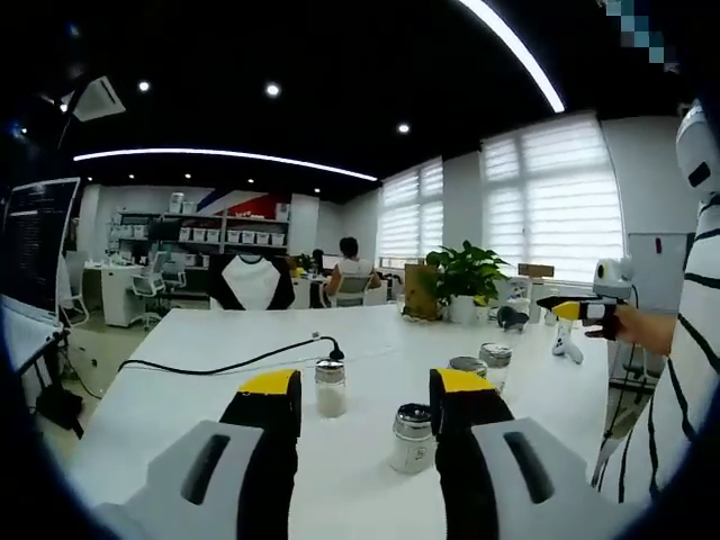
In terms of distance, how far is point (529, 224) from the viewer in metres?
2.057

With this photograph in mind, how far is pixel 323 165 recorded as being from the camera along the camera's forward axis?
3.499 m

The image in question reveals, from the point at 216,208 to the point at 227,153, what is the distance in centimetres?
192.9

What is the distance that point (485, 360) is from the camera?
1.014ft

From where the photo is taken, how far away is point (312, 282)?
3.009 metres

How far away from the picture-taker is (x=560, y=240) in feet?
5.736

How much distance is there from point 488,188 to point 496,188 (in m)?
0.113

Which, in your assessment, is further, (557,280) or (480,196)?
(480,196)

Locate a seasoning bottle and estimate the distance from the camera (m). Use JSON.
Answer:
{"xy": [413, 438], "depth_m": 0.194}

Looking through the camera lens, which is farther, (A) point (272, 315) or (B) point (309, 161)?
(B) point (309, 161)

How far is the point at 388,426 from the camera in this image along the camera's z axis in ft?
0.971

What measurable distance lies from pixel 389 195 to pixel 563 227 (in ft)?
10.260

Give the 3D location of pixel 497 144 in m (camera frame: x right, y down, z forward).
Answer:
(1.605, -1.517, 2.317)

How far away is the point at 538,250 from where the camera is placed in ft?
6.474

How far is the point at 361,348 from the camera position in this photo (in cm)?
64.6

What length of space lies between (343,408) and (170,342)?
50.7 cm

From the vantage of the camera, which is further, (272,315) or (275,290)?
(275,290)

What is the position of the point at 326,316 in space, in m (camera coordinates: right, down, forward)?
(-0.179, 0.214, 1.005)
